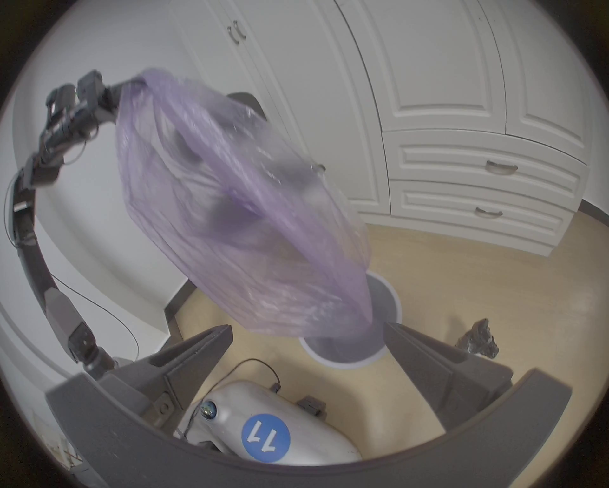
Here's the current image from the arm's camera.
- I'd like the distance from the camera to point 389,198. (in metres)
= 0.635
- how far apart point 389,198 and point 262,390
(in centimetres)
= 76.8
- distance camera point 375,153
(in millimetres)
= 527
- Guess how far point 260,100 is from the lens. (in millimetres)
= 572
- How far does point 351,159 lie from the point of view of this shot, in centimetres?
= 60.2
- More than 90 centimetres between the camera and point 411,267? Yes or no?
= No.
